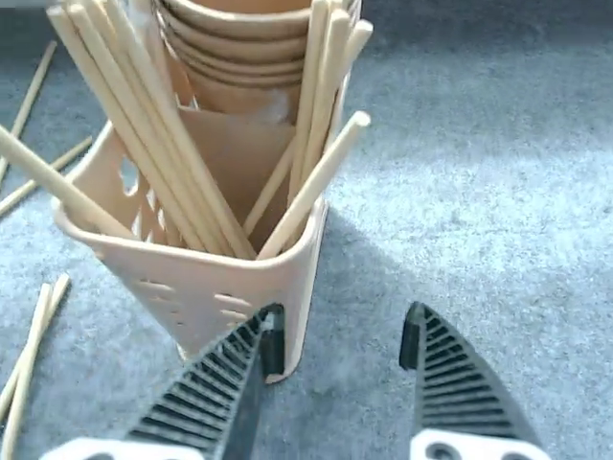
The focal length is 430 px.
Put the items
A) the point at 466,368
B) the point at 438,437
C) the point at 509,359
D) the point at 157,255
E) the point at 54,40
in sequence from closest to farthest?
1. the point at 438,437
2. the point at 466,368
3. the point at 157,255
4. the point at 509,359
5. the point at 54,40

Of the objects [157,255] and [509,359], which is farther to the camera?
[509,359]

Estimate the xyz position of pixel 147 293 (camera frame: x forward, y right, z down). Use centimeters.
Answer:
(18.0, -6.9, 2.6)

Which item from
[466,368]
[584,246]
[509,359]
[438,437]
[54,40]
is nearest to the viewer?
[438,437]

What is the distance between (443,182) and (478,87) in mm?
120

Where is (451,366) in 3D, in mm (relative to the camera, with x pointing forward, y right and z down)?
(99, 31, 31)

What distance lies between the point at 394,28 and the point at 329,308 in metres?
0.298

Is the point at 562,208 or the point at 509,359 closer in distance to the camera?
the point at 509,359

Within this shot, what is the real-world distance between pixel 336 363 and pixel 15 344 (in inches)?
7.63

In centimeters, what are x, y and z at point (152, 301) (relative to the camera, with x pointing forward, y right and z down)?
(18.7, -6.9, 3.0)

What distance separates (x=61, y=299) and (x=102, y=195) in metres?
0.137

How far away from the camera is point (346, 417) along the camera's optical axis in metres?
0.244

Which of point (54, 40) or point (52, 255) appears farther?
point (54, 40)

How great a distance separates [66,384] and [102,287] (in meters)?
0.060

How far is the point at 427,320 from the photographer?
11.9 centimetres

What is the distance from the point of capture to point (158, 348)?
0.261 meters

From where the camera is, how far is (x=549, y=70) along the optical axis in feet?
1.342

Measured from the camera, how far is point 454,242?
304mm

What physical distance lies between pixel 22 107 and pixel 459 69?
0.386 metres

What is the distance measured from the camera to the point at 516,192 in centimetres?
33.0

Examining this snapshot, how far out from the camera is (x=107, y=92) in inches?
5.82

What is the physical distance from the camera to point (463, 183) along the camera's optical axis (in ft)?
1.085

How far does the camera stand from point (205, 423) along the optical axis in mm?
86
